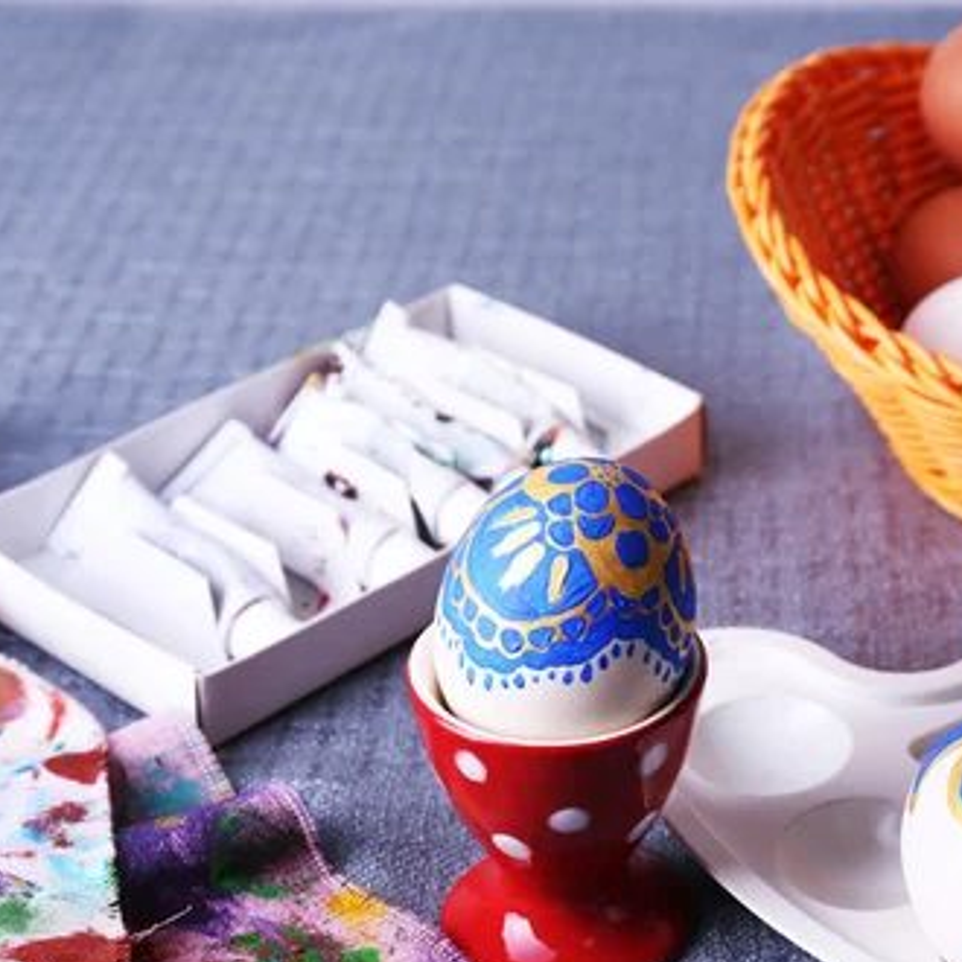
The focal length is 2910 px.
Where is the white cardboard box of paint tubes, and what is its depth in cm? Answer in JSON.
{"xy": [333, 625], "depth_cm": 58.6}
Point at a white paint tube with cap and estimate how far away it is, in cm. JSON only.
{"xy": [298, 514], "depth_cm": 61.9}
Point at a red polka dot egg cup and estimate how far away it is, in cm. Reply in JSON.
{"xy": [561, 843], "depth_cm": 50.5}
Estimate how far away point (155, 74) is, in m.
0.875
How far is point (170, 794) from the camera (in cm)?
55.6
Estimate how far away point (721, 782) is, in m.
0.552
